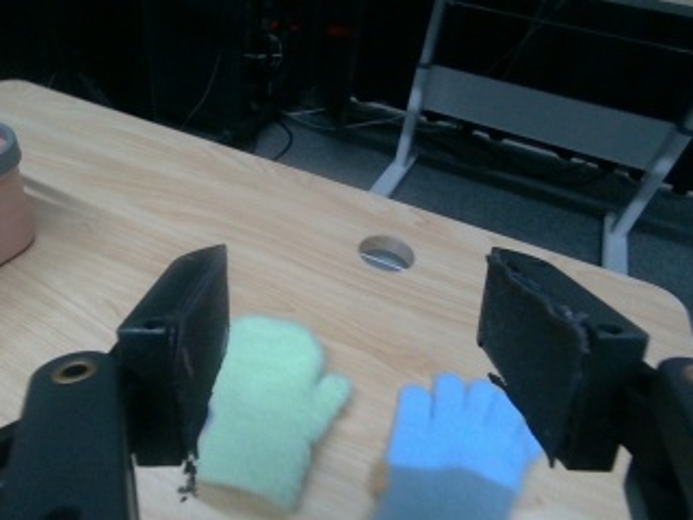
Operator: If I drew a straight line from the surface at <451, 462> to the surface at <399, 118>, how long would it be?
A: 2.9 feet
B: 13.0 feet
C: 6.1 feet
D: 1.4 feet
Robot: C
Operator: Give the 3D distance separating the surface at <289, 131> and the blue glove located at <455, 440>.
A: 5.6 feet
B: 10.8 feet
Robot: A
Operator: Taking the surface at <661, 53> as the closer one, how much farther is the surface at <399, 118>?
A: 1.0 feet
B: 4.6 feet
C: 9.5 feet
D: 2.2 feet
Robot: D
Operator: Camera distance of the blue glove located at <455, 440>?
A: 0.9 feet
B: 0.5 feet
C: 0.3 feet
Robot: A
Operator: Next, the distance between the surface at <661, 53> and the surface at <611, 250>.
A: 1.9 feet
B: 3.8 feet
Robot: A
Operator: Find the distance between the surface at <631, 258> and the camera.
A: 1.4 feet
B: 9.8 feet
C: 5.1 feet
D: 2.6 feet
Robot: C
